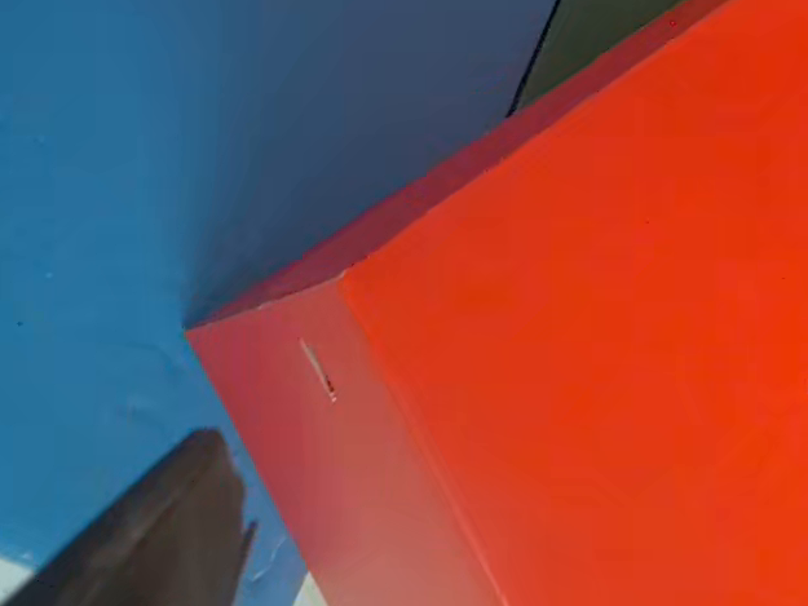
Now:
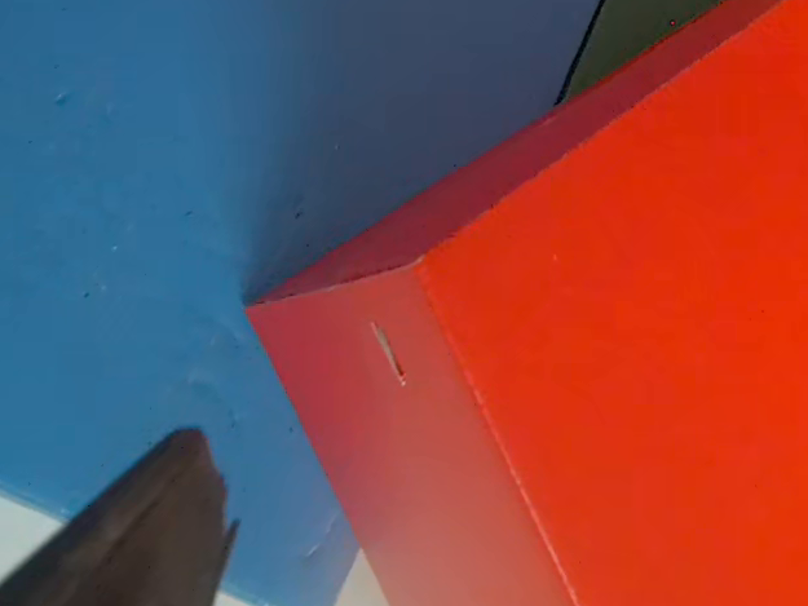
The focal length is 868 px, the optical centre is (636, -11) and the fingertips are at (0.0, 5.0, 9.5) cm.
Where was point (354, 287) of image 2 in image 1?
[284, 304]
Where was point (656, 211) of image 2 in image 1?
[591, 217]
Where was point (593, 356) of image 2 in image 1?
[526, 363]
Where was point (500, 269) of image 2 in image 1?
[429, 280]
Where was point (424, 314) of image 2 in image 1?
[350, 327]
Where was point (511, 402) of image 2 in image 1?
[440, 412]
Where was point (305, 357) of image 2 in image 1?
[244, 378]
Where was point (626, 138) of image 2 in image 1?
[568, 142]
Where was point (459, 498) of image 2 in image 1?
[395, 513]
